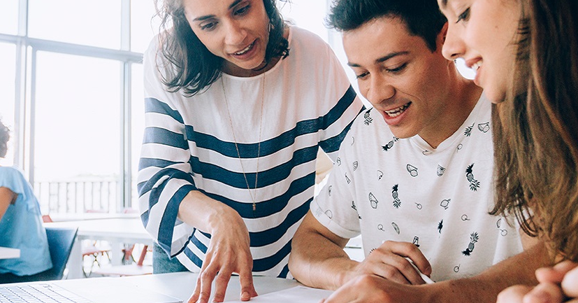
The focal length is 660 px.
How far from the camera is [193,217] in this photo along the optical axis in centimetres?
137

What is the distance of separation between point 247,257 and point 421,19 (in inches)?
24.1

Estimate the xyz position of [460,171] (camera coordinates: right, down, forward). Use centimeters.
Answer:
(35, 4, 135)

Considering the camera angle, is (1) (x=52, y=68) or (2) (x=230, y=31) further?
(1) (x=52, y=68)

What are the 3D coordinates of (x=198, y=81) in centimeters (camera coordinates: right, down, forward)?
(-22, -17, 160)

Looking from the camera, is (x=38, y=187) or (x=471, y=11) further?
(x=38, y=187)

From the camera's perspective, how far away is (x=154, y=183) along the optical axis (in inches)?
59.3

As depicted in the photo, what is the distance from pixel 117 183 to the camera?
237 inches

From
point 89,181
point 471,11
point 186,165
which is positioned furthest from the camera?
point 89,181

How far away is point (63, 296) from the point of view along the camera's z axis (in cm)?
116

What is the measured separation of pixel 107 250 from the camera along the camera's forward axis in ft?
21.3

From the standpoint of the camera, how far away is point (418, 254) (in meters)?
1.06

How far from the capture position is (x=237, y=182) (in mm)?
1622

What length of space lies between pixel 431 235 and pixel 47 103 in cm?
479

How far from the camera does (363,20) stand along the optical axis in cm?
140

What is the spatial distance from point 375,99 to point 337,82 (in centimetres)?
31

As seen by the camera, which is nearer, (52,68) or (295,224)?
(295,224)

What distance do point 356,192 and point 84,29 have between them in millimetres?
4821

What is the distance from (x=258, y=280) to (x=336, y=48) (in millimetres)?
6048

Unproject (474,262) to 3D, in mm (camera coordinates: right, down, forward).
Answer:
(369, 219, 1297)

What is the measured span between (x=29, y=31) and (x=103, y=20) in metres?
0.65

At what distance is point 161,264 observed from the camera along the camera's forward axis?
169cm

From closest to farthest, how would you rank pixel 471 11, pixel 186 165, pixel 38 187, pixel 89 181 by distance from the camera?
pixel 471 11, pixel 186 165, pixel 38 187, pixel 89 181
